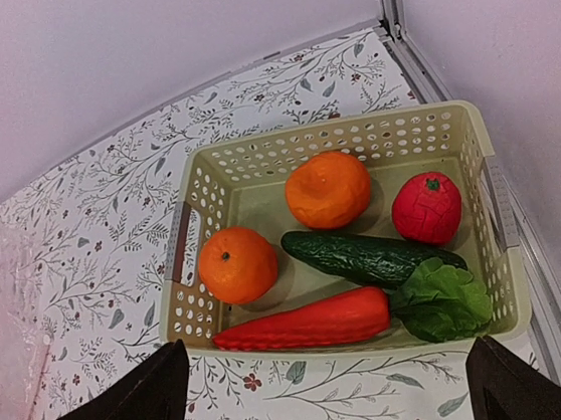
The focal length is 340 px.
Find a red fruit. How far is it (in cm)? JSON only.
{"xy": [427, 204], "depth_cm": 27.0}
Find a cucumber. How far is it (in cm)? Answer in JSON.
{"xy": [369, 261], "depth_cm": 28.6}
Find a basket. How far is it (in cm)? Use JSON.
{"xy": [233, 183], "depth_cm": 39.6}
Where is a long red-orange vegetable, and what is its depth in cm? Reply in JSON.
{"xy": [352, 317], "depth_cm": 26.5}
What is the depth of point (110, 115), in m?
0.550
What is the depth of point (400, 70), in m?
0.444
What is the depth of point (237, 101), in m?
0.495
